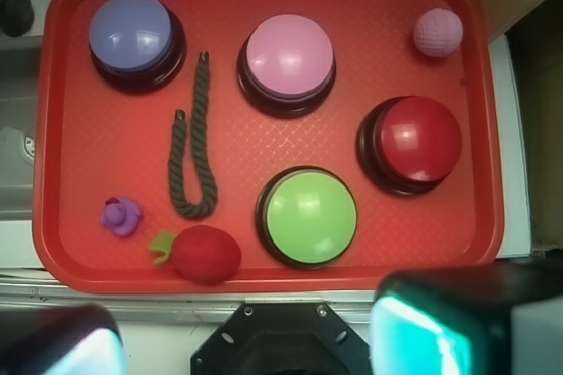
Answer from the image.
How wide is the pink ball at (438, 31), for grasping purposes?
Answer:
roughly 0.041 m
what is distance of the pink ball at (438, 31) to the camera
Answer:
roughly 0.278 m
